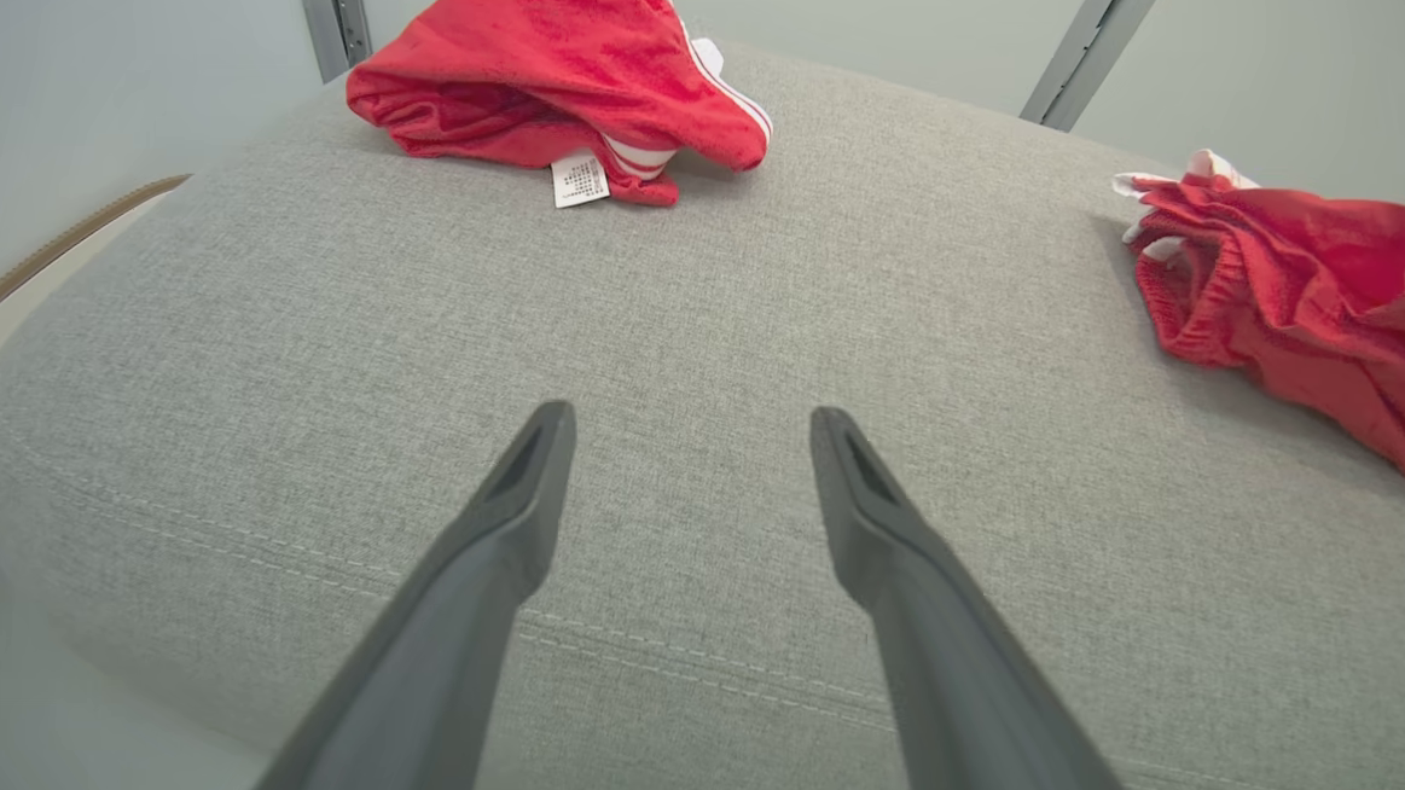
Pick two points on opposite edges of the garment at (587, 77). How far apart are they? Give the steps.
Actual size ~ 17.5 cm
Edges: (397, 38), (766, 115)
Apparent size = sqrt((766 - 397)**2 + (115 - 38)**2) = 377 px
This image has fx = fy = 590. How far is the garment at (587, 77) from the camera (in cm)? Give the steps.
Distance = focal length * actual size / apparent size = 590 * 17.5 / 377 = 27.4 cm
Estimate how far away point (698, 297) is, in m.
0.253
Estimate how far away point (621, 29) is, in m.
0.257
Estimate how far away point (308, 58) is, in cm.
74.4
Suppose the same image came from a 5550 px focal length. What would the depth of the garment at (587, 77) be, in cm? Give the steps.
Distance = focal length * actual size / apparent size = 5550 * 17.5 / 377 = 257.6 cm
